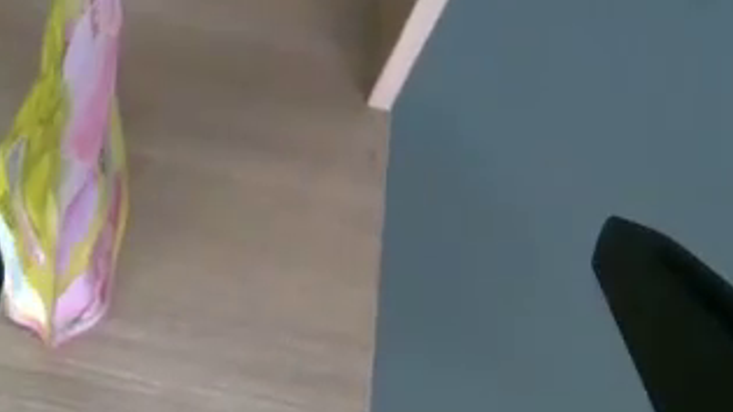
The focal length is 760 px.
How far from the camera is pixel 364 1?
1.793 ft

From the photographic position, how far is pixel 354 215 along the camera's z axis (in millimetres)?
448

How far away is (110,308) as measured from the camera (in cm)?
36.3

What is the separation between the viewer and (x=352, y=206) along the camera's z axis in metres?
0.452

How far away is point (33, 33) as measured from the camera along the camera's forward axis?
431mm
